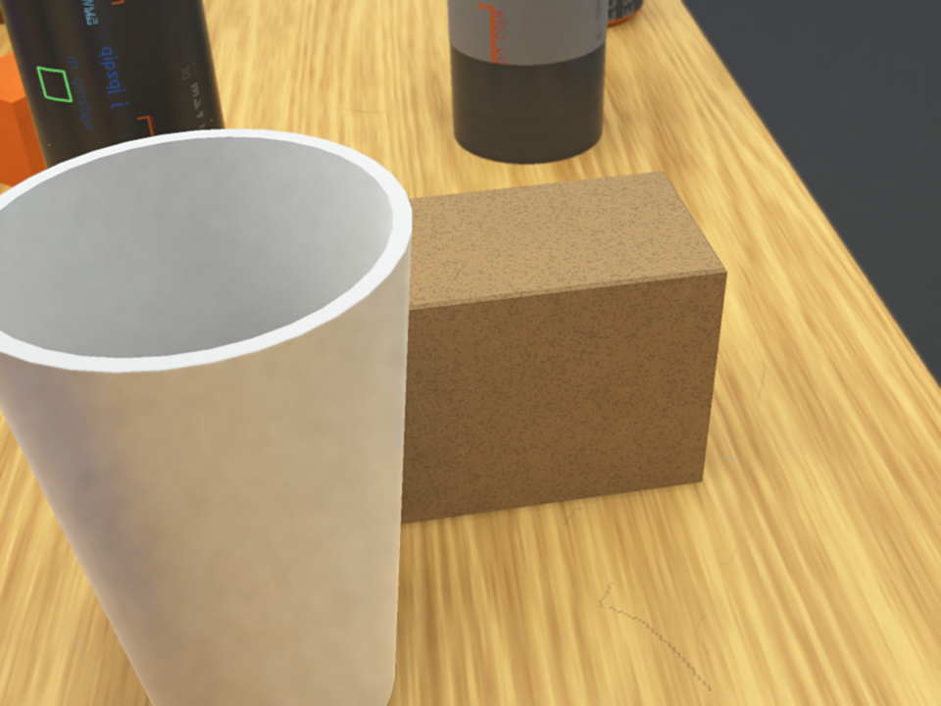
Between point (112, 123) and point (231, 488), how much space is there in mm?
171

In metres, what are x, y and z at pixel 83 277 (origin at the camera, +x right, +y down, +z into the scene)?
(-0.071, -0.014, 0.210)

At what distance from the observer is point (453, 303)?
0.249 m

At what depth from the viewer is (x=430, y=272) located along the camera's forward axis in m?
0.258

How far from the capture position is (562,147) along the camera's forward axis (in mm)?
436

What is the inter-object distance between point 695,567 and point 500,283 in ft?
0.273

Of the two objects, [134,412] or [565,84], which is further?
[565,84]

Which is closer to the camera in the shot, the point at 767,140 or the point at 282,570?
the point at 282,570

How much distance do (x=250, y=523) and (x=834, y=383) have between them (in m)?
0.202

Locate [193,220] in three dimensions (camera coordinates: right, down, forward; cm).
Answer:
(-5.3, -2.5, 21.8)

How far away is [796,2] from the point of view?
2.278m

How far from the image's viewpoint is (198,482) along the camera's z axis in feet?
0.557

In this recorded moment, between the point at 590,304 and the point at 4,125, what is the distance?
0.264m

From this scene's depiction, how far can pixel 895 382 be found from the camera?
325mm

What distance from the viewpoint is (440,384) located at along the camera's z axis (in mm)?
262

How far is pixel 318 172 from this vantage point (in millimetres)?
208

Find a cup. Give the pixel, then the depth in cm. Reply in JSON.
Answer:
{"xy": [231, 445], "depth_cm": 16.6}
